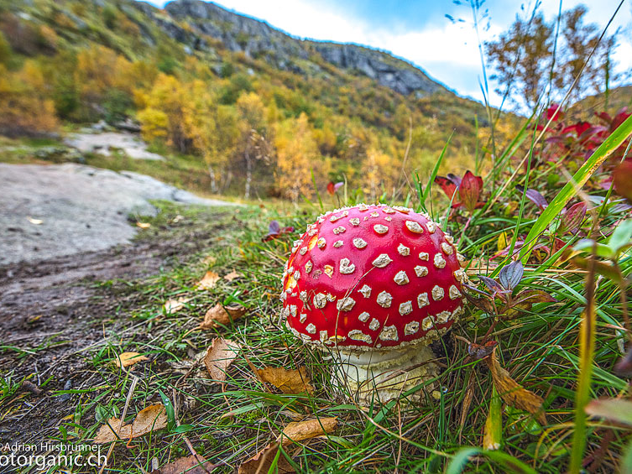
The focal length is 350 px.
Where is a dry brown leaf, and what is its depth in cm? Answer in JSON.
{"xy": [135, 427], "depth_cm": 18.0}
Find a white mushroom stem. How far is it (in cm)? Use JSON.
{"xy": [384, 372], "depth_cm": 19.1}
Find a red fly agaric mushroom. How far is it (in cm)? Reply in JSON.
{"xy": [373, 294], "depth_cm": 17.1}
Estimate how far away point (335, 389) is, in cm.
19.2
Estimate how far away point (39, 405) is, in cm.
20.2
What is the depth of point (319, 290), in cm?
18.1
